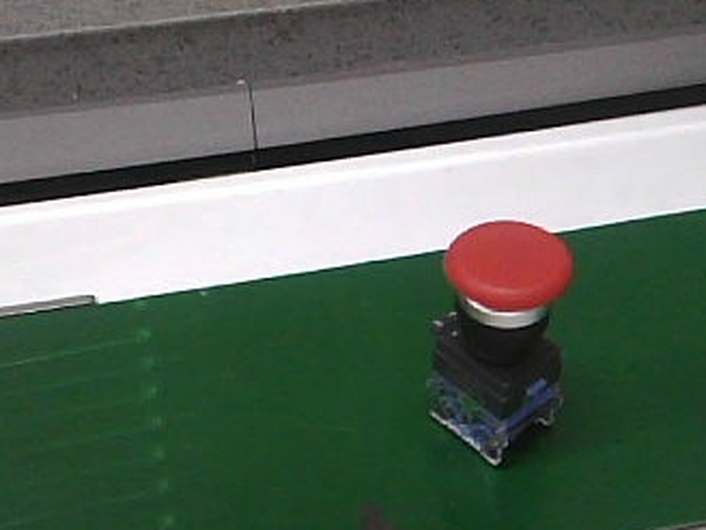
(1) Should the operator aim the camera further right or left to push the red button at pixel (x=509, y=266) out of the frame sooner?
Solution: left
(2) Is the right half of the image free of the red button at pixel (x=509, y=266)?
Solution: no
